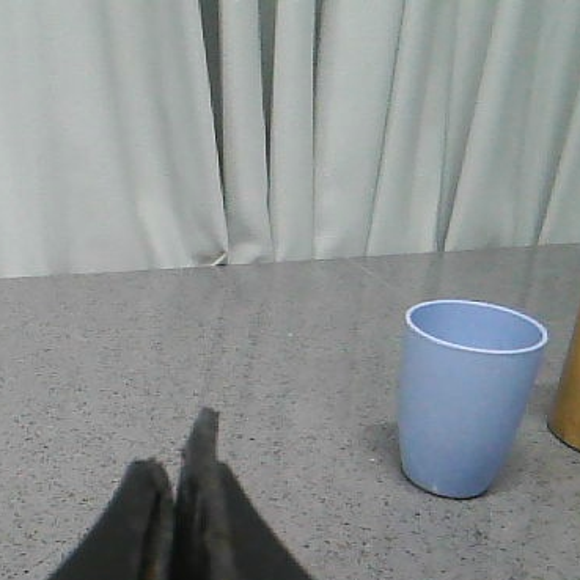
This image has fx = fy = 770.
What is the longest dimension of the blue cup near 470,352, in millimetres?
I make the blue cup near 470,352 about 120 mm.
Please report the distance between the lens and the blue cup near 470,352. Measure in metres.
I'd say 0.418 m.
